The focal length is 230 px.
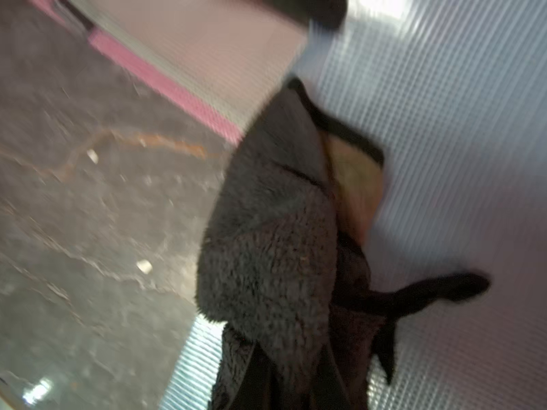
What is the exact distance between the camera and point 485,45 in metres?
0.111

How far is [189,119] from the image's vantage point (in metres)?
0.151

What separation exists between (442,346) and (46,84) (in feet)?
0.975

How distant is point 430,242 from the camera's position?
0.113m

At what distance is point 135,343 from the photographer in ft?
0.491

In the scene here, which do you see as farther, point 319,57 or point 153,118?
point 153,118

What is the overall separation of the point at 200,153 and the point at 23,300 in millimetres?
154

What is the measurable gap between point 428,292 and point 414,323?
1.7 centimetres

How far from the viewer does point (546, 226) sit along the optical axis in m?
0.104

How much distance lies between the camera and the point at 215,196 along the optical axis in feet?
0.473

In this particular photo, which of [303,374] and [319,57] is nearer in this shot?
[303,374]

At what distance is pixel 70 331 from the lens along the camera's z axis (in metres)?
0.160

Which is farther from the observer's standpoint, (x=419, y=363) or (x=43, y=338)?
(x=43, y=338)

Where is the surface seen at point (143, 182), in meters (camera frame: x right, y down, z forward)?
(-0.083, -0.013, 0.156)

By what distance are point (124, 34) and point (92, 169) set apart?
0.089m

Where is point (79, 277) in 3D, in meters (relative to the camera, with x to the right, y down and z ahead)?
(-0.126, 0.044, 0.161)

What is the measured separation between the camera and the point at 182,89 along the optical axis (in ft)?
0.499

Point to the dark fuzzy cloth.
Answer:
[268, 231]
